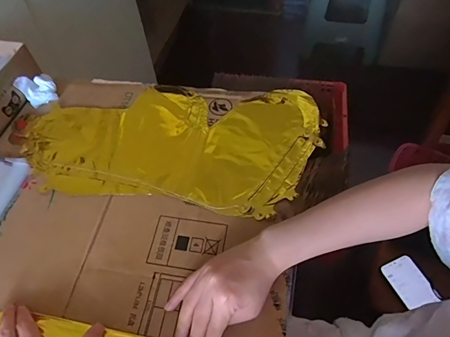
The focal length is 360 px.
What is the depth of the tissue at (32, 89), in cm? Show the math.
Endpoints: (12, 85), (56, 85)
Physical size ≈ 7.2 cm
Size in pixels = 56 - 12 = 44 px
Distance from the camera = focal length × physical size / size in pixels = 360 × 7.2 / 44 = 58.9 cm
